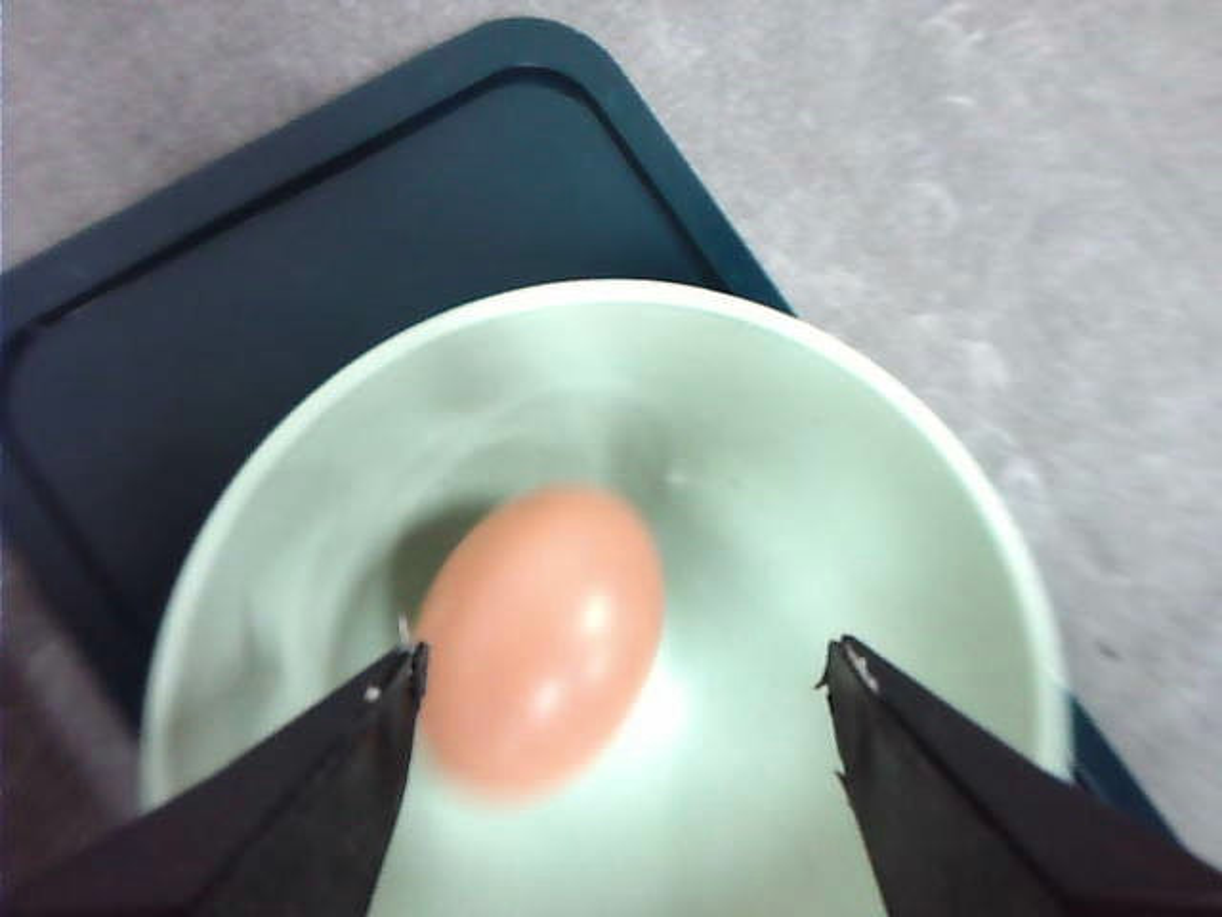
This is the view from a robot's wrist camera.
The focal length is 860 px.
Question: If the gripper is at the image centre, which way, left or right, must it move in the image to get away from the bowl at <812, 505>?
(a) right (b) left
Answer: b

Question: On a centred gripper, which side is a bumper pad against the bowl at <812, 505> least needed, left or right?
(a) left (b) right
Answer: a

